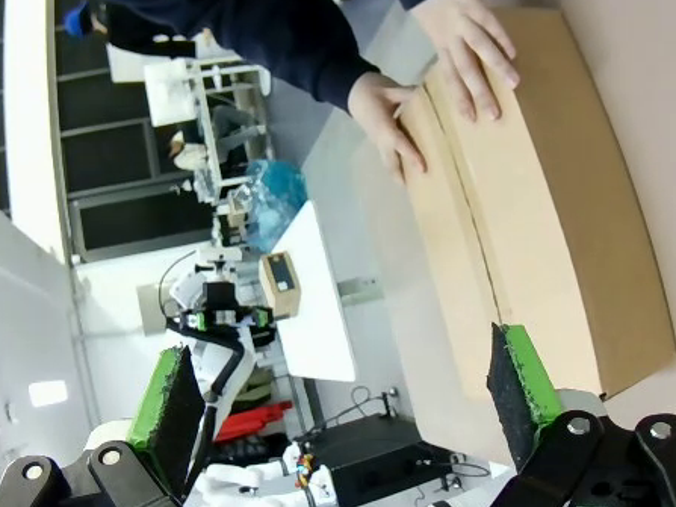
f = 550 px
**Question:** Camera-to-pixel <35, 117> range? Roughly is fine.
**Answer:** 446 cm or so.

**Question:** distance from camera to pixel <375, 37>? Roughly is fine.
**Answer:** Approximately 265 cm.

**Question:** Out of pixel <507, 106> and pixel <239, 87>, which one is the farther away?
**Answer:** That's pixel <239, 87>.

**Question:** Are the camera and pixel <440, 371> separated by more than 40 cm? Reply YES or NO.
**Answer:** YES

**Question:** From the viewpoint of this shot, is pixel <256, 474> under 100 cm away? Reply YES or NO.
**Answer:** NO

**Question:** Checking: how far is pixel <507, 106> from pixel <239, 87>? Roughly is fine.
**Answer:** ~469 cm

